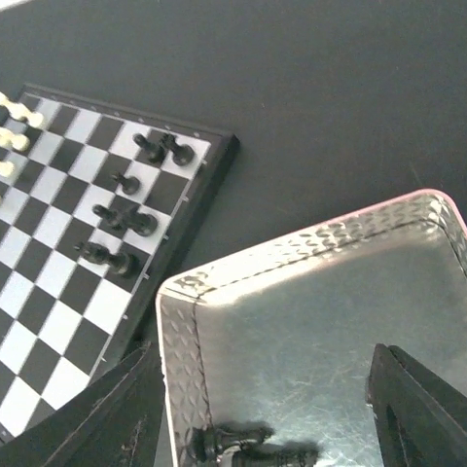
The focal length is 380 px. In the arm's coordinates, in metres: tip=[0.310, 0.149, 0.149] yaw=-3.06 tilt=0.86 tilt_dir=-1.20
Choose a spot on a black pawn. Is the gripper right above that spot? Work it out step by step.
Black pawn: at (130, 184)
Where the gripper would land: (343, 372)
Error right in the picture ≈ -0.152 m
Error up in the picture ≈ 0.140 m
Picture right, in the arm's axes = (cos(yaw), sin(yaw)) = (cos(-3.06), sin(-3.06)) = (-0.997, -0.082)
Picture up, in the arm's axes = (-sin(yaw), cos(yaw)) = (0.082, -0.997)
Move = error right × picture right + error up × picture up = -0.152 × (-0.997, -0.082) + 0.140 × (0.082, -0.997) = (0.163, -0.127) m
Target = tip + move = (0.310, 0.149) + (0.163, -0.127) = (0.473, 0.022) m
Length of the move = √(0.163² + (-0.127)²) = 0.207 m
Lined up (within 0.02 m)? 0.207 ≥ 0.02, so no
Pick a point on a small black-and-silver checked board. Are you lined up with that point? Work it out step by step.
Small black-and-silver checked board: at (42, 318)
Where the gripper would land: (343, 372)
Error right in the picture ≈ -0.228 m
Error up in the picture ≈ 0.040 m
Picture right, in the arm's axes = (cos(yaw), sin(yaw)) = (cos(-3.06), sin(-3.06)) = (-0.997, -0.082)
Picture up, in the arm's axes = (-sin(yaw), cos(yaw)) = (0.082, -0.997)
Move = error right × picture right + error up × picture up = -0.228 × (-0.997, -0.082) + 0.040 × (0.082, -0.997) = (0.231, -0.021) m
Target = tip + move = (0.310, 0.149) + (0.231, -0.021) = (0.541, 0.128) m
Length of the move = √(0.231² + (-0.021)²) = 0.232 m
Lined up (within 0.02 m)? 0.232 ≥ 0.02, so no
